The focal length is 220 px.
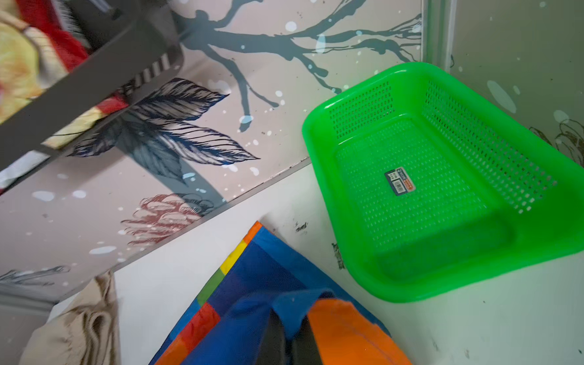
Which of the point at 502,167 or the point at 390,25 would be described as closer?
the point at 502,167

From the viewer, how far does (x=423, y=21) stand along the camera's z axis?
16.94 inches

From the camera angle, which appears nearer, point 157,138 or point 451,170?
point 451,170

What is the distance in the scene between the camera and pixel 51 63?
0.231 meters

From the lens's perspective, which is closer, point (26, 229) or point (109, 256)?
point (26, 229)

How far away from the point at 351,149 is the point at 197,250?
1.387 feet

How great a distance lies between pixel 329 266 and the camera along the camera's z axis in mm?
383

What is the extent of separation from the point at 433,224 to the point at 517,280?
0.106 meters

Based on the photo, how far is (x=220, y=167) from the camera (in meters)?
0.542

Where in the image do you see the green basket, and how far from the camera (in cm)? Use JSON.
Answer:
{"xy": [452, 279], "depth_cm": 22.9}

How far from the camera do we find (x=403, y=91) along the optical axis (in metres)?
0.459

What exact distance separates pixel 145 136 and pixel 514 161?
2.011 feet

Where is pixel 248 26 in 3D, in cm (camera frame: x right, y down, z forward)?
(-7.3, -24.8, 37.6)

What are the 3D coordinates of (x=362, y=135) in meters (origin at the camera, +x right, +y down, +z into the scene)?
(0.160, -0.100, 0.506)

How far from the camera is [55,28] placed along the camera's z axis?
238 millimetres

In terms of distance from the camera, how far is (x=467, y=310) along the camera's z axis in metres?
0.284

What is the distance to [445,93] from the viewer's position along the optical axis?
0.380 meters

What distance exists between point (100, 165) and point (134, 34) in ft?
1.225
